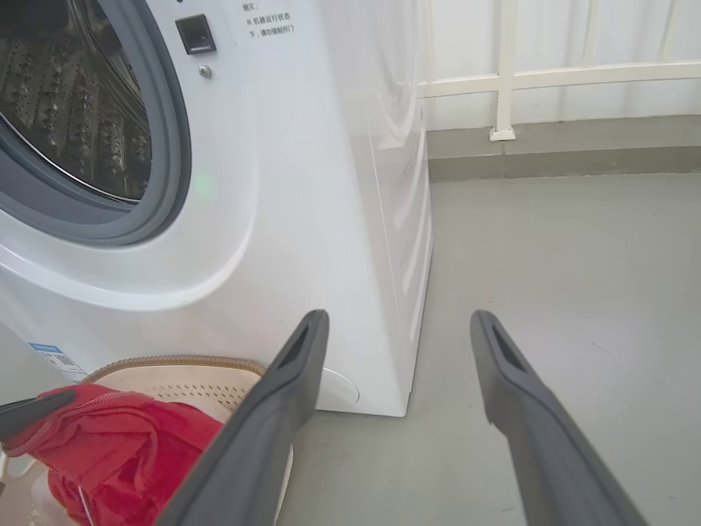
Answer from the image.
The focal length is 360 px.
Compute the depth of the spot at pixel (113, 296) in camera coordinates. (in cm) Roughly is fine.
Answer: 48 cm.
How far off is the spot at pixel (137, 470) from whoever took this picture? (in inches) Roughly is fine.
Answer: 15 in.
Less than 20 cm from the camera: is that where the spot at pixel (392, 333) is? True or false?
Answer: False.
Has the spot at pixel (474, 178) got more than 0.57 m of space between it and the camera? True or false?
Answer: True.
